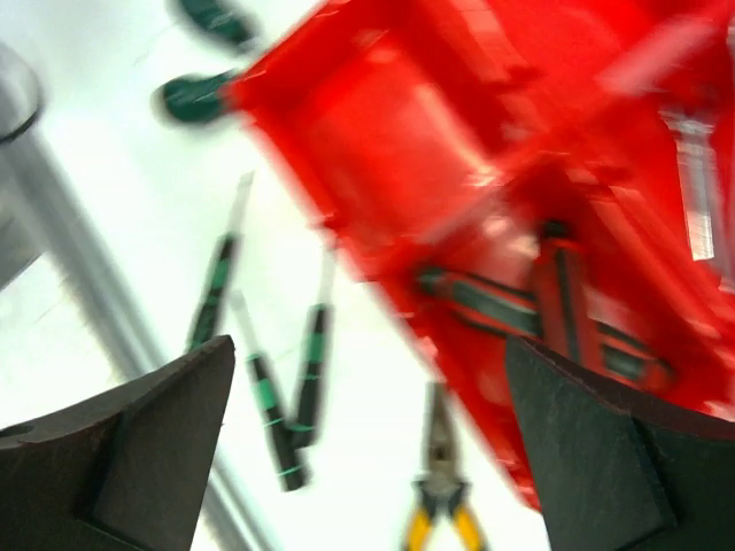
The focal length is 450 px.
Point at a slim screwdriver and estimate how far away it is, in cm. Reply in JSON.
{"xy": [319, 320], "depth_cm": 31.6}
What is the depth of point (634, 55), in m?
0.203
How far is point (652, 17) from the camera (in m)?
0.265
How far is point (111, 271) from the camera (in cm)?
35.9
